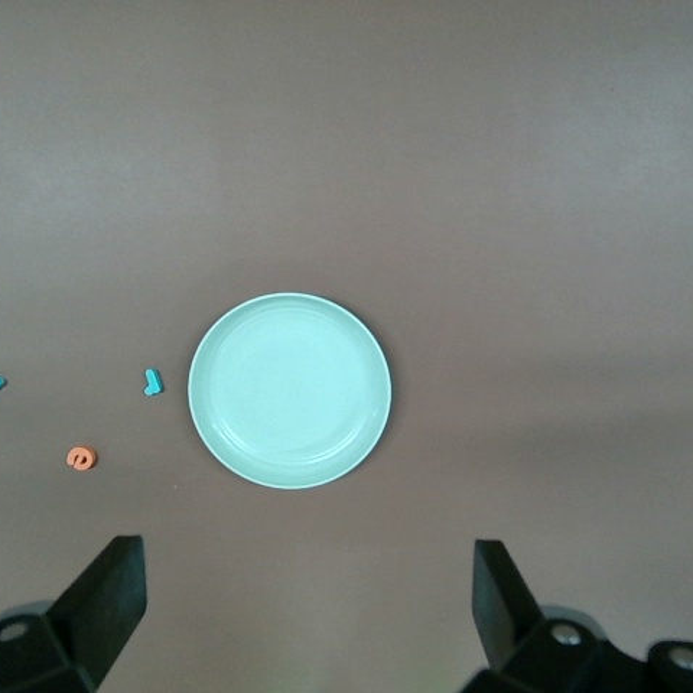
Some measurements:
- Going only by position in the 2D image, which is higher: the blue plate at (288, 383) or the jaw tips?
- In the 2D image, the blue plate at (288, 383) appears higher than the jaw tips.
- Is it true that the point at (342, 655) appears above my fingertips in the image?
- No.
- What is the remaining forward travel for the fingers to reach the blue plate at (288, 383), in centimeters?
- Close to 40.5 cm.
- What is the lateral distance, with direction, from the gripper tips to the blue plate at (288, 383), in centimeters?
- 5.0 cm to the left, roughly.
